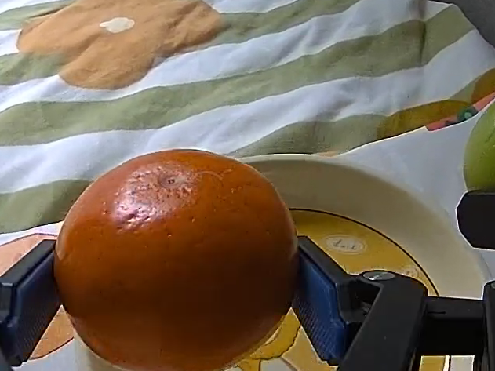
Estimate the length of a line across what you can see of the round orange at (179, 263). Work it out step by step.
Actual span ~ 5.3 cm
Opposite edges: (60, 298), (295, 231)
Span in the image = sqrt((295 - 60)**2 + (298 - 231)**2) = 244 px
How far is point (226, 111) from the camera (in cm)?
68.5
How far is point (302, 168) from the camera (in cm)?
32.3
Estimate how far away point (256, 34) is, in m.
0.80
